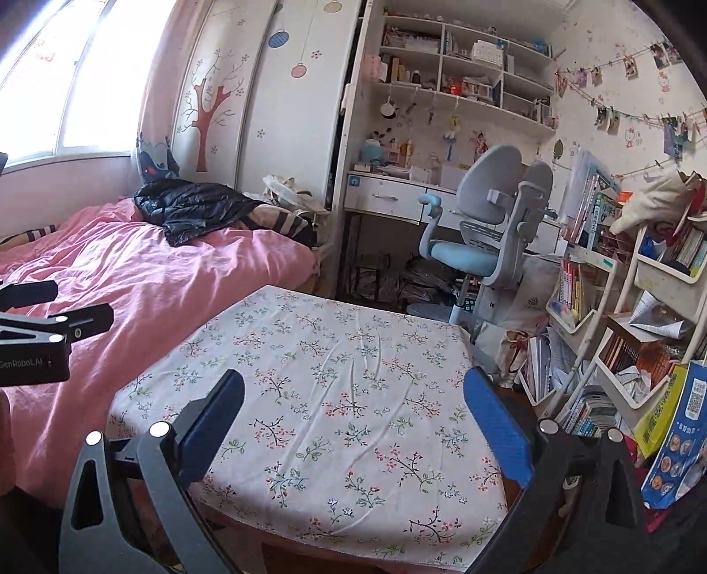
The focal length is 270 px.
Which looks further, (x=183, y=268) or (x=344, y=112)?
(x=344, y=112)

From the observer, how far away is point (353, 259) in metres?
1.82

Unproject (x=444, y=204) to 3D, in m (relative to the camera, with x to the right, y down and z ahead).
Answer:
(0.466, -0.475, 1.287)

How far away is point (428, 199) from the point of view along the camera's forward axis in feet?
3.09

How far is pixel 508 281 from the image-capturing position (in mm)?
806

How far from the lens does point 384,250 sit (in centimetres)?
191.8

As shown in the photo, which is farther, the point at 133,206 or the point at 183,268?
the point at 133,206

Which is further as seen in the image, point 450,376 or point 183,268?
point 183,268

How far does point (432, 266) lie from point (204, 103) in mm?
1903

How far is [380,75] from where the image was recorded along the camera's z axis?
1098mm

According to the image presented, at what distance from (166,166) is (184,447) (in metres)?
1.77

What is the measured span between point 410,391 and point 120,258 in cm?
79.6

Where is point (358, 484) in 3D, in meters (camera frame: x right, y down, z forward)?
(0.005, 0.195, 0.234)

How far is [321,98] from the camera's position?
3.805 ft

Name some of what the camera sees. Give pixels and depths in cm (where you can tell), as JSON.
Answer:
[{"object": "bed", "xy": [133, 283], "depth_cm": 41.9}, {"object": "shelves", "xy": [670, 277]}, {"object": "bag", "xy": [195, 210], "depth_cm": 88.4}, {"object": "chair", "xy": [477, 230], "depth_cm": 87.8}]

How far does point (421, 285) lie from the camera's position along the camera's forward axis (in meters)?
1.70

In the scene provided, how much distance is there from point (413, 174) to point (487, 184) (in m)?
0.58

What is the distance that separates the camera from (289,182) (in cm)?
117.6
